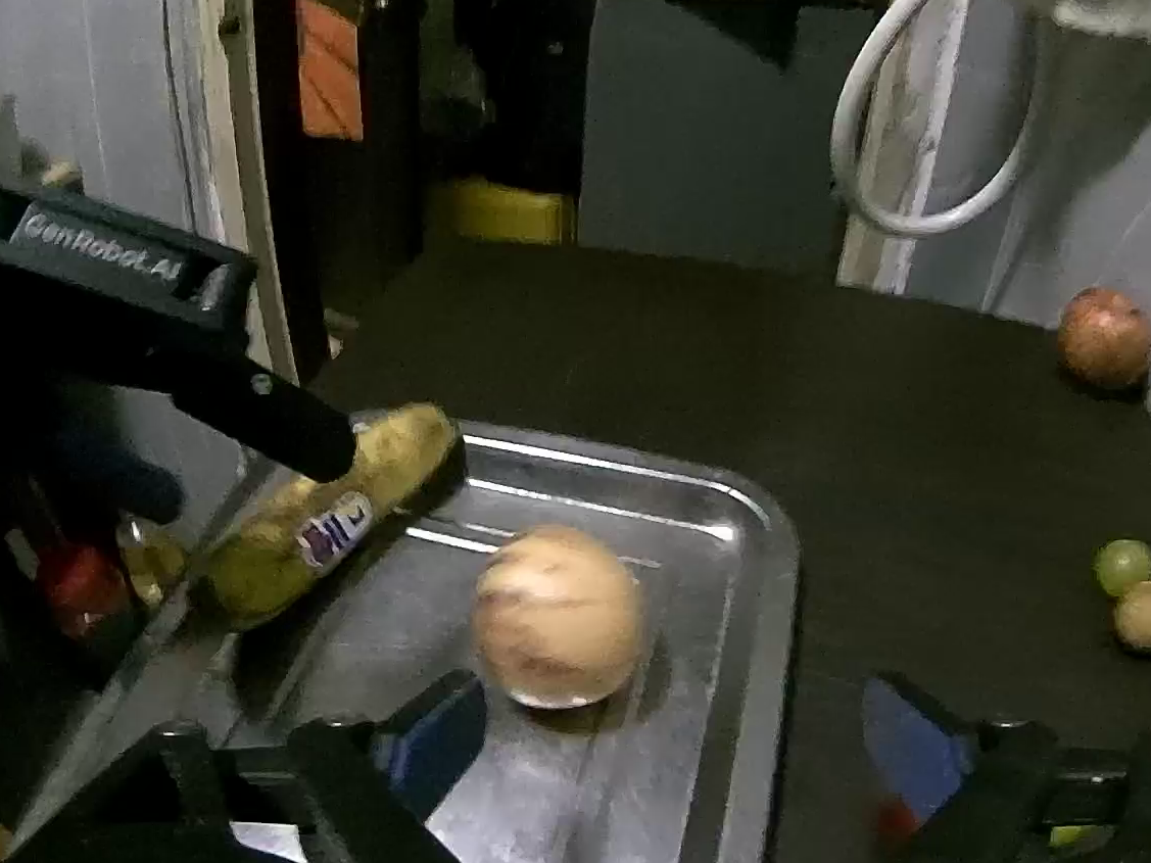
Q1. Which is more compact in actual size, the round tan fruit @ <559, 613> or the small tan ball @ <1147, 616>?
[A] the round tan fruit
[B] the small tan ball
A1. [B] the small tan ball

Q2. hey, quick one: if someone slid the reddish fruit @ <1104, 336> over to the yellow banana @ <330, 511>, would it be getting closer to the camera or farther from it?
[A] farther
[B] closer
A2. [B] closer

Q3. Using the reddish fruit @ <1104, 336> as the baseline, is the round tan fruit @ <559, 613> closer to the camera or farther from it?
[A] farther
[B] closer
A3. [B] closer

